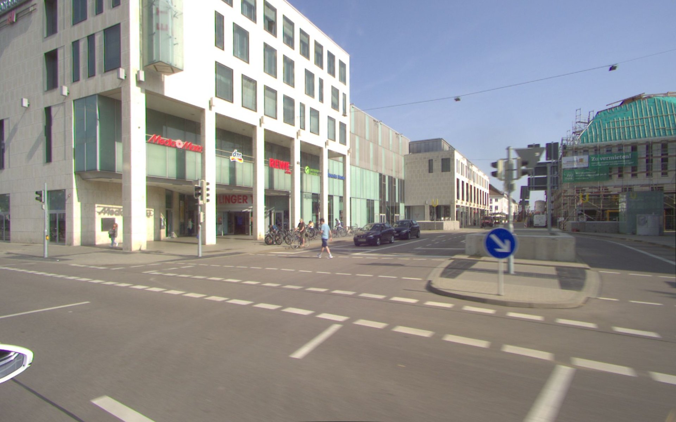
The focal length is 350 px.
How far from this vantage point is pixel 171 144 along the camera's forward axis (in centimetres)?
2199

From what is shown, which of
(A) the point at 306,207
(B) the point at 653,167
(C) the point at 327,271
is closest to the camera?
(C) the point at 327,271

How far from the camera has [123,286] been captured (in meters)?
8.67

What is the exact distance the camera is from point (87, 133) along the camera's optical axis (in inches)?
861

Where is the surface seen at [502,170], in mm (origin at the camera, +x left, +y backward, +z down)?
(-4864, -10238, -1348)

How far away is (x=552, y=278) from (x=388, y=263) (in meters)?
5.21

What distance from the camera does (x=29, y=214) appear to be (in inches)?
977

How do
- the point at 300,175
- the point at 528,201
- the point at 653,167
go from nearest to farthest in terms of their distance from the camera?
the point at 528,201 < the point at 300,175 < the point at 653,167

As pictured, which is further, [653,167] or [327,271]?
[653,167]

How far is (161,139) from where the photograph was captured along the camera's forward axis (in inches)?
840

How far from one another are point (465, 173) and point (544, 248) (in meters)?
64.8

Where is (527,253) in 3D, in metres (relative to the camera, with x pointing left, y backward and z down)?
(-7.07, -12.90, 1.28)

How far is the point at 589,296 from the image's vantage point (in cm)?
748

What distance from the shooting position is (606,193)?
162 feet

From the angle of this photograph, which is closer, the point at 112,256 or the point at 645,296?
the point at 645,296

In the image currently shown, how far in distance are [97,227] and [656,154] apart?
69063mm

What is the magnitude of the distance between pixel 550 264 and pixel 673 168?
184 feet

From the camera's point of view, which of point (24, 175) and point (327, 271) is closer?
point (327, 271)

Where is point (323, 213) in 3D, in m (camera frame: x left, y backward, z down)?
(1.60, -37.44, -0.44)

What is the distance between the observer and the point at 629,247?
826 inches

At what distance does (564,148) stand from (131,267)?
6477cm

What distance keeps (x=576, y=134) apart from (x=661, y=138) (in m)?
10.5

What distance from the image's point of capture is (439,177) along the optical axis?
217 ft
